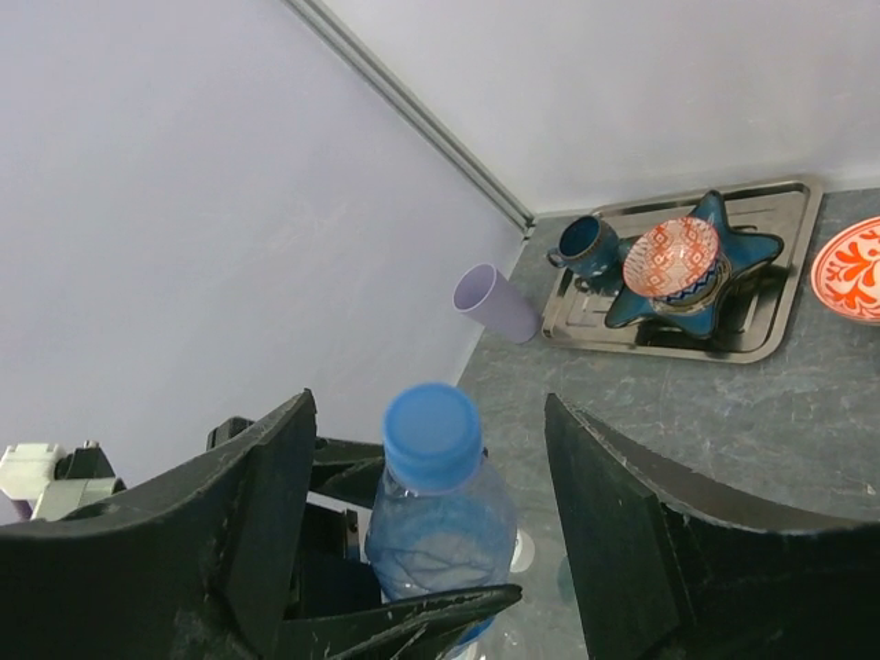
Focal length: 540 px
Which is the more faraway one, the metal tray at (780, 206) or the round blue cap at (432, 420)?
The metal tray, I'd say.
